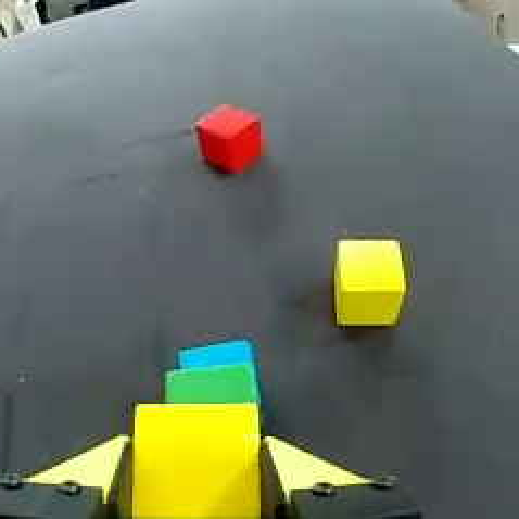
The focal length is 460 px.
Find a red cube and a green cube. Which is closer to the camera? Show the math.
Red cube: pixel (229, 131), depth ≈ 28.0 cm
Green cube: pixel (220, 385), depth ≈ 14.8 cm
Depths: 14.8 < 28.0
Closer: green cube
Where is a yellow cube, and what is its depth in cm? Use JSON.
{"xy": [196, 472], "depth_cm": 10.1}
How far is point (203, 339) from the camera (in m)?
0.228
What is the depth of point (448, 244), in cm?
23.6
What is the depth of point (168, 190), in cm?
30.1
